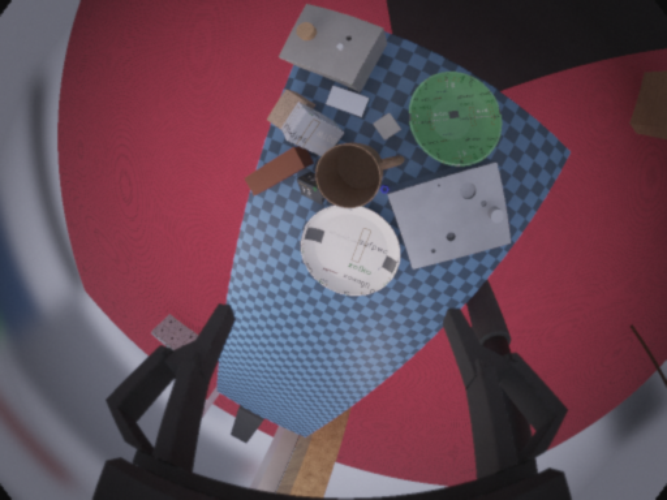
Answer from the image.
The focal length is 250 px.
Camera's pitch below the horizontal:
59 deg
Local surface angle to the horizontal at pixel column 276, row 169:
0 deg
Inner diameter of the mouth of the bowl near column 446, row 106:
5.4 inches
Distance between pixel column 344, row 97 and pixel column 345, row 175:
5.4 inches
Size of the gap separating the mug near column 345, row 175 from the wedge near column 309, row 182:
0.5 inches
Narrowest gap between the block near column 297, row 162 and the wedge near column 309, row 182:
0.4 inches
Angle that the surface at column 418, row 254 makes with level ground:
0 deg
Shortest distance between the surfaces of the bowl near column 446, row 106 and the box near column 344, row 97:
2.8 inches
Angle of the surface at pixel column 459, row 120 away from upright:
90 deg
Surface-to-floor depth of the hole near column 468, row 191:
0.4 inches
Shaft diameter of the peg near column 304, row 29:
1.0 inches
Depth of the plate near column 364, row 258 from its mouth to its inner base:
0.7 inches
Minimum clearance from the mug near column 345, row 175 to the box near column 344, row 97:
1.7 inches
